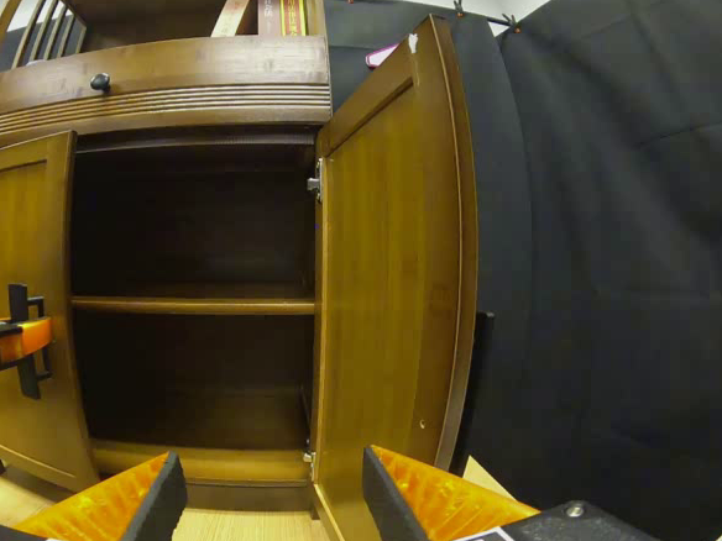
How far back from the lens is the round knob? A rough figure will do.
around 0.35 metres
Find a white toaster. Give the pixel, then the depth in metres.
I can't tell, because I don't see any white toaster.
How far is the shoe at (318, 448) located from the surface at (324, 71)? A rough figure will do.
No shoe in view, so I can't say.
